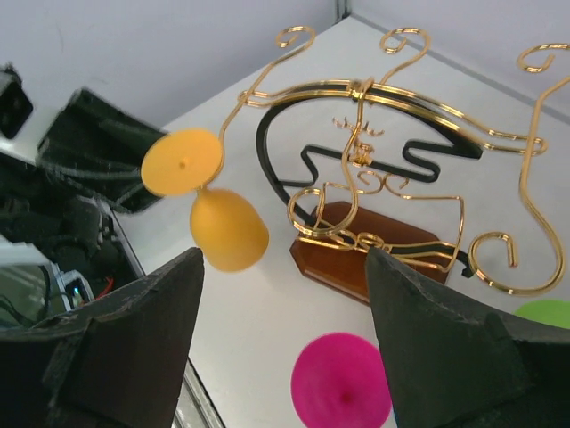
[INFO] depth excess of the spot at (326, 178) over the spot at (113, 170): 28.7 centimetres.
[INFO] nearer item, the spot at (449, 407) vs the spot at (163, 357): The spot at (449, 407).
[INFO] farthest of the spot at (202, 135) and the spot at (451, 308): The spot at (202, 135).
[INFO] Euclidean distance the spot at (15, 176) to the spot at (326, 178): 42.8 centimetres.
